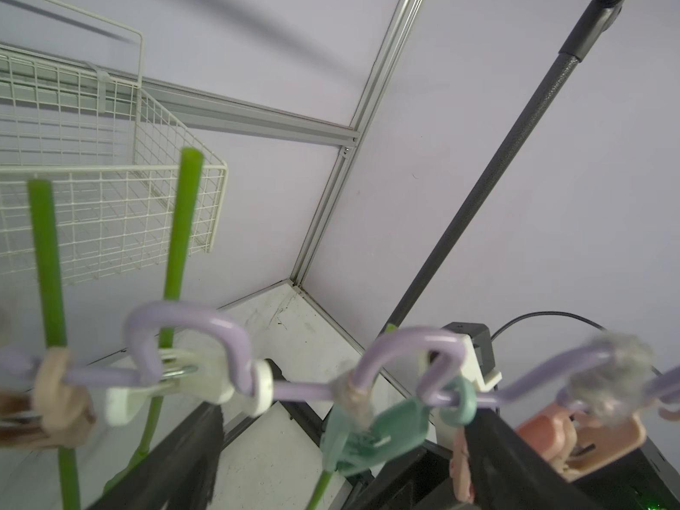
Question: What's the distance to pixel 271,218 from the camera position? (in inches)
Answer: 24.0

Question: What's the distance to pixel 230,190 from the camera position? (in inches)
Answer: 19.1

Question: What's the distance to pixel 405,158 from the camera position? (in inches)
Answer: 23.9

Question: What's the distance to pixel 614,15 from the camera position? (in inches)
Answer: 8.3

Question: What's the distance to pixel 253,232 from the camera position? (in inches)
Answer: 23.4

